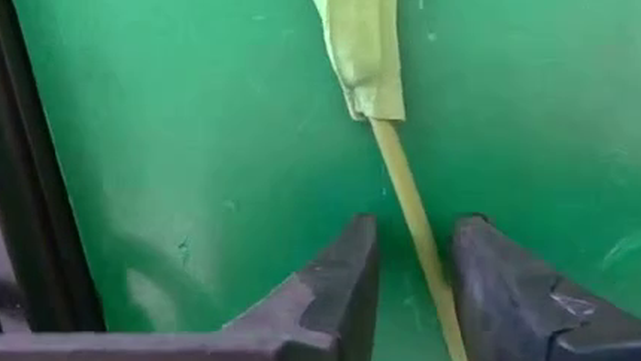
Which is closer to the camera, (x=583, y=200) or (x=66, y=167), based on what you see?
(x=583, y=200)

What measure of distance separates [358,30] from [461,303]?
58 mm

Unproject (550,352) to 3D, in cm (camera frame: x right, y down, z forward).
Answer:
(2.8, 2.1, 5.8)

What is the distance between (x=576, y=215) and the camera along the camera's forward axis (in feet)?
0.32

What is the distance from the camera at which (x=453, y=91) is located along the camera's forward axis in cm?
10.0

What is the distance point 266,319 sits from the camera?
2.49 inches

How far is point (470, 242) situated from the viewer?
0.09 m

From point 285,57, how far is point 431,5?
0.03 metres

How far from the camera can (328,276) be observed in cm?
7.5

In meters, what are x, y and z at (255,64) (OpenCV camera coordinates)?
(-0.014, -0.025, 0.106)

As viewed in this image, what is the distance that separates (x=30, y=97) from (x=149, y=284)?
0.05 meters

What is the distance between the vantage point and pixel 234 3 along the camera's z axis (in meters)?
0.10

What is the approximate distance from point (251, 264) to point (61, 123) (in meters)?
0.06

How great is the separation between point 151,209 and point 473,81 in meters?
0.08

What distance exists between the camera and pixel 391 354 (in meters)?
0.11

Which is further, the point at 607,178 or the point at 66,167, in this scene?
the point at 66,167

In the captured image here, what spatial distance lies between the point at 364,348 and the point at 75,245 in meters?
0.07

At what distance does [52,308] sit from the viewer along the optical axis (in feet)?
0.37

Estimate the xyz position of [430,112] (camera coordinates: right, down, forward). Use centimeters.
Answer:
(2.4, -1.5, 10.1)

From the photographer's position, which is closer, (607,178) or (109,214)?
(607,178)

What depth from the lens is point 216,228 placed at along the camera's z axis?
112 millimetres
